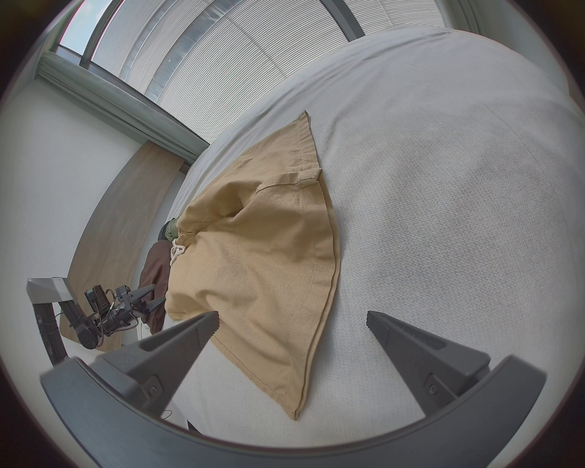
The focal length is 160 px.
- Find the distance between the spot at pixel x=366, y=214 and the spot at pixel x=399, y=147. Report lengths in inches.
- 3.2 inches
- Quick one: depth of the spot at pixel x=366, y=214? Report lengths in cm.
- 12.8 centimetres
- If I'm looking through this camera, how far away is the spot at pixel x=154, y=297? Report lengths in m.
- 0.389 metres
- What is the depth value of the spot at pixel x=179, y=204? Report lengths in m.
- 0.738 metres
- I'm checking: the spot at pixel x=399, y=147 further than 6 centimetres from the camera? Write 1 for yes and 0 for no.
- 1
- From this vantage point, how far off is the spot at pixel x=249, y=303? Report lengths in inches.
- 6.4 inches
